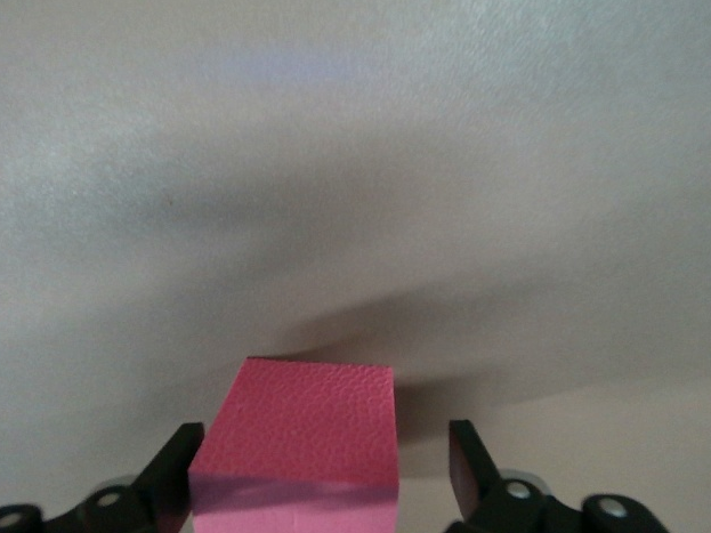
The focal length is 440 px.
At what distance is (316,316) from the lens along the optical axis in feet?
0.55

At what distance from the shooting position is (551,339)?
0.17 m

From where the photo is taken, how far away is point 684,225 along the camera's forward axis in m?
0.15

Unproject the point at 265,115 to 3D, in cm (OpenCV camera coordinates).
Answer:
(-2.9, -4.9, 14.4)

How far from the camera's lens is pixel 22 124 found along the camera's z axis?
0.487 ft

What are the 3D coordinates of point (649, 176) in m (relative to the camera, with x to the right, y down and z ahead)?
(0.098, -0.030, 0.145)

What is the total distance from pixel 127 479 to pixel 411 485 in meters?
0.12

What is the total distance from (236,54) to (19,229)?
4.08 inches

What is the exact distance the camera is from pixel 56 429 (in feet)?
0.63

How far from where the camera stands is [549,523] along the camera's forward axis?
0.326 feet

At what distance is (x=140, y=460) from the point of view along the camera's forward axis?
19.5 centimetres

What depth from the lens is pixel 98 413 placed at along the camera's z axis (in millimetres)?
188

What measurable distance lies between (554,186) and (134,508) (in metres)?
0.15

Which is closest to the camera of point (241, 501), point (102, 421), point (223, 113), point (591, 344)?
point (241, 501)

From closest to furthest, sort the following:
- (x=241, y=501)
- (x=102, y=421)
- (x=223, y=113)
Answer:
(x=241, y=501)
(x=223, y=113)
(x=102, y=421)

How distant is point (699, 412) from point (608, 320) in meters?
0.06

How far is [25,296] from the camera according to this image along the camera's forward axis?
6.70 inches

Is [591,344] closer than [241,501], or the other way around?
[241,501]

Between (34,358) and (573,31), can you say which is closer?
(573,31)

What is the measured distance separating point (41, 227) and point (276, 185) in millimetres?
89

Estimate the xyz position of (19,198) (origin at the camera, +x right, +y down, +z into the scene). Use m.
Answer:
(-0.120, -0.024, 0.157)

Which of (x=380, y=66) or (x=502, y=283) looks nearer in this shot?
(x=380, y=66)

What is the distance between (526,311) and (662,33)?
3.78 inches
